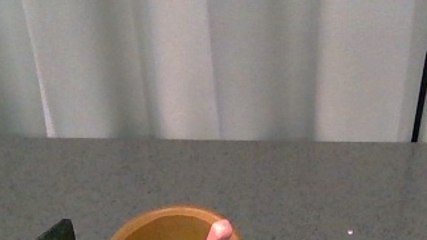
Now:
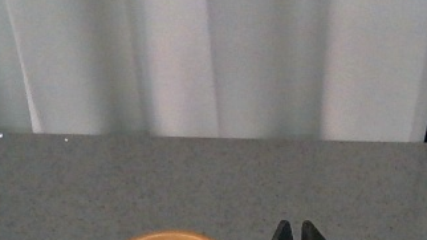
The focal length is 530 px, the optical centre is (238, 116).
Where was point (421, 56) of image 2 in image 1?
[404, 61]
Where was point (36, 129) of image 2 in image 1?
[50, 134]
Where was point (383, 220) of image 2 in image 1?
[371, 210]
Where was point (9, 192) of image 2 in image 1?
[28, 190]
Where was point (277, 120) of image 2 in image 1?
[274, 122]
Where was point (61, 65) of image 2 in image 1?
[75, 73]
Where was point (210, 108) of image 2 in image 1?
[211, 111]
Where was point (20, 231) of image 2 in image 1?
[39, 223]
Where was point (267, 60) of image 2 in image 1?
[263, 67]
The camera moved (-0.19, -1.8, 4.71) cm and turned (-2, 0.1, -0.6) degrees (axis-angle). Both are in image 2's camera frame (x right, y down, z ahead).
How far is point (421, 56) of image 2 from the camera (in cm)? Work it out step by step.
In image 1: (404, 61)
Lens distortion: small
With the camera's turn undone = (404, 61) rotated by (2, -0.1, 0.6) degrees = (404, 44)
Shift in x = 404 − 421 = -17 px
Pixels from centre = 404 − 238 = 166 px
Depth = (focal length × move right − pixels from centre × move ahead) / shift = (530 × (-0.19) − 166 × 4.71) / (-17) = (-100.7 − 781.86) / (-17) = -882.56 / (-17) = 51.9 cm
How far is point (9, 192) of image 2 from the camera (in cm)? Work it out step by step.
In image 1: (28, 190)
Lens distortion: small
With the camera's turn undone = (28, 190) rotated by (2, -0.1, 0.6) degrees = (27, 169)
Shift in y = 169 − 192 = -23 px
Pixels from centre = 169 − 116 = 53 px
Depth = (focal length × move down − pixels from centre × move ahead) / shift = (530 × (-1.8) − 53 × 4.71) / (-23) = (-954 − 249.63) / (-23) = -1203.63 / (-23) = 52.3 cm
